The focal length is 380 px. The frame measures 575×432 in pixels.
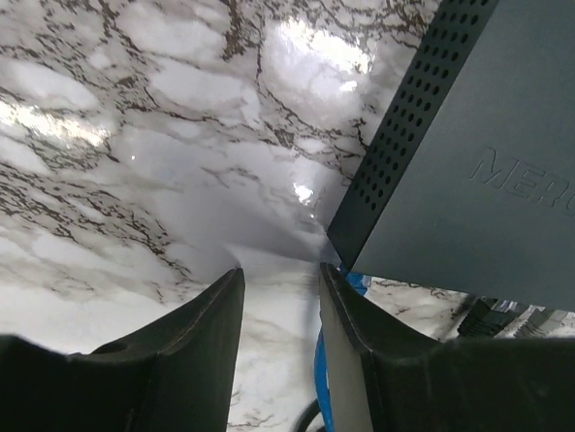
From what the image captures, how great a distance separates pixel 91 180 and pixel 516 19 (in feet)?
0.426

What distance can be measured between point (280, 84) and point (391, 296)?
113mm

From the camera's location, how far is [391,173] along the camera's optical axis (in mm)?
121

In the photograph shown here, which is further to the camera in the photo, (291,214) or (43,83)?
(291,214)

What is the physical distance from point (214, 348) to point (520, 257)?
12.5cm

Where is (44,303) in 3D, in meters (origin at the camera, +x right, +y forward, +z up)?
(-0.088, 0.137, -0.031)

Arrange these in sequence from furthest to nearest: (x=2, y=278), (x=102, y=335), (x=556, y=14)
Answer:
(x=102, y=335)
(x=2, y=278)
(x=556, y=14)

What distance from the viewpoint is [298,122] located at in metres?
0.126

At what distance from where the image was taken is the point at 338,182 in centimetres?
14.1

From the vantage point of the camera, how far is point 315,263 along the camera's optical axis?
15.8 cm

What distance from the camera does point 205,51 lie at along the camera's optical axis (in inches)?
4.26

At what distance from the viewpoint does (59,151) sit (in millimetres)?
112

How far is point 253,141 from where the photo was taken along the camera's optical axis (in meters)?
0.125

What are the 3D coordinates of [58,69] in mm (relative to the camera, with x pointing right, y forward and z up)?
(-61, 102, 39)

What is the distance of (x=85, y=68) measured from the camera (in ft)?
0.339

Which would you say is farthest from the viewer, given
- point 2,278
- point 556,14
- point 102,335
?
point 102,335

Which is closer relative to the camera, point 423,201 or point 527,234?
point 423,201

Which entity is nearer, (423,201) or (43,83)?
(43,83)

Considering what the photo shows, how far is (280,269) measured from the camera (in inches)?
6.11

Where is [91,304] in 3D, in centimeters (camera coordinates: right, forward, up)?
(-7.3, 14.2, -3.3)

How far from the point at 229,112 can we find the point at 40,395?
0.312ft

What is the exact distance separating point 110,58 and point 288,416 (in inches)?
7.70

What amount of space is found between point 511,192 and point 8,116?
15.8 centimetres
